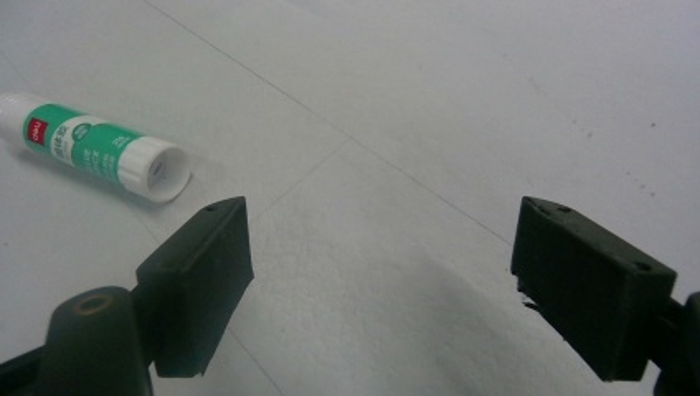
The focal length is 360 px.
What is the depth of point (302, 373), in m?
0.122
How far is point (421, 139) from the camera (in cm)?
17.1
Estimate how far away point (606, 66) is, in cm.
19.2
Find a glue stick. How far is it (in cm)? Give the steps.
Pixel: (137, 160)
Endpoints: (81, 168), (101, 119)
Span in the image = √((101 - 81)² + (168 - 119)²) = 53 px
True span ≈ 2.2 cm
Depth = focal length · true span / span in the image = 360 · 2.2 / 53 = 14.9 cm
